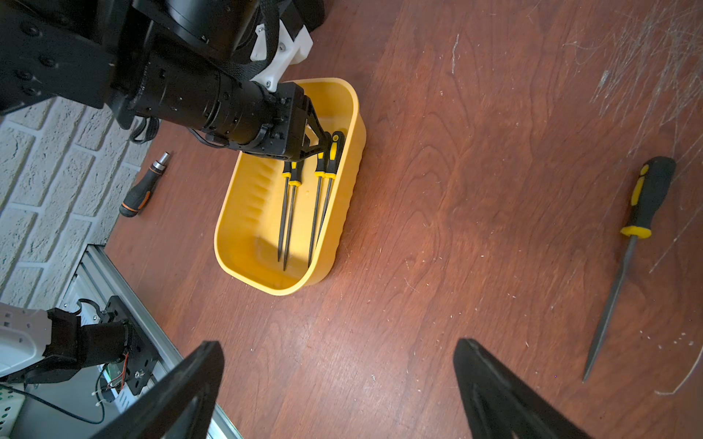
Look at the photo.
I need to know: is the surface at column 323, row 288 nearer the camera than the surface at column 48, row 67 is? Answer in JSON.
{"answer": false}
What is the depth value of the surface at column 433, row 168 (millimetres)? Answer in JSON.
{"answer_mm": 279}
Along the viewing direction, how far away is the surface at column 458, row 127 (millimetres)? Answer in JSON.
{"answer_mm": 276}
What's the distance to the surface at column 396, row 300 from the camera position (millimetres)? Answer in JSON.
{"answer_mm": 266}
